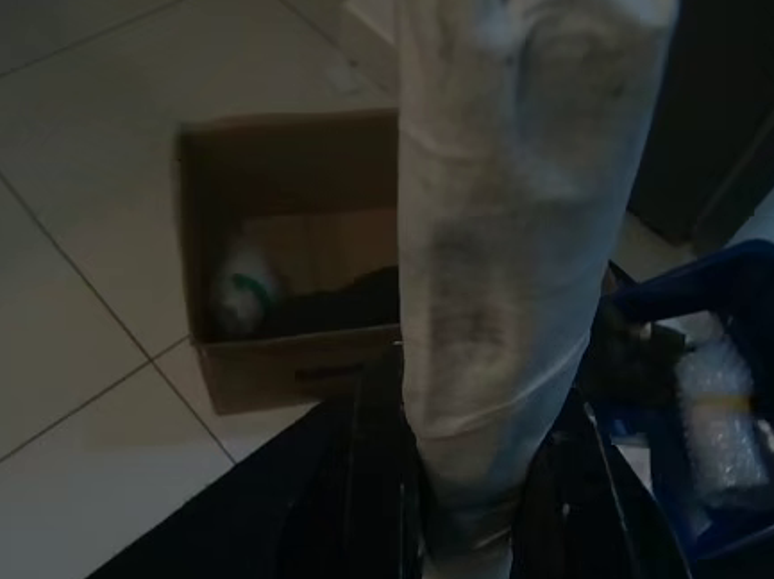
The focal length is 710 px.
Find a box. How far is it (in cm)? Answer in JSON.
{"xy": [297, 181], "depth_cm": 85.0}
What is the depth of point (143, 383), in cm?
79.4
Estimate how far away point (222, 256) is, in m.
0.810
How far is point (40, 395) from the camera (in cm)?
77.9
